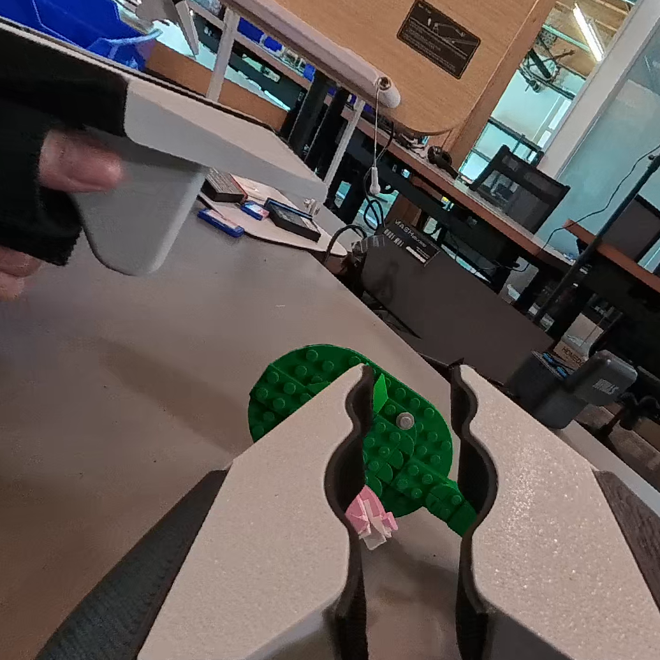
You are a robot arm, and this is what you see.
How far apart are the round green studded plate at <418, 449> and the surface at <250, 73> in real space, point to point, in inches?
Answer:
Around 112.8 in, point to point.
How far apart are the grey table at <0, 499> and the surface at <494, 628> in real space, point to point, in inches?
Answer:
Around 6.4 in, point to point.
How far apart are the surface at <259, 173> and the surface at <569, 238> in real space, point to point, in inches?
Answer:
Around 143.8 in, point to point.
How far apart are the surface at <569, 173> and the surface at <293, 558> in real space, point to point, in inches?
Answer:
Around 167.0 in, point to point.
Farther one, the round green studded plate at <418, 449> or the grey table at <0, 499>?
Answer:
Probably the round green studded plate.
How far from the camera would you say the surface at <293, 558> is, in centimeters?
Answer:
Looks like 7.5 cm.
